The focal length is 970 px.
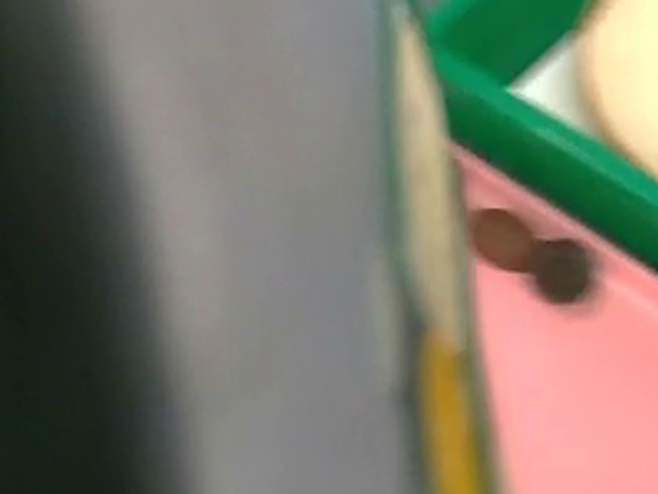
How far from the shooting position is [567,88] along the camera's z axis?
46.6 cm

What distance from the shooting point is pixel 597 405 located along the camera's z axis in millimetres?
411

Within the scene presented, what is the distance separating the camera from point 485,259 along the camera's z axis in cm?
44.3

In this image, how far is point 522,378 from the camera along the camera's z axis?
41.8 cm

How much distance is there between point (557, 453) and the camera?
0.402 m

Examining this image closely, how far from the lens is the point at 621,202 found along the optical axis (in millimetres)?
405

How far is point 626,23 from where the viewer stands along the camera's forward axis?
18.51 inches

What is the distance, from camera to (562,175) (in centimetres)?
42.7

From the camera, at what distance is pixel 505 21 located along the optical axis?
478 millimetres
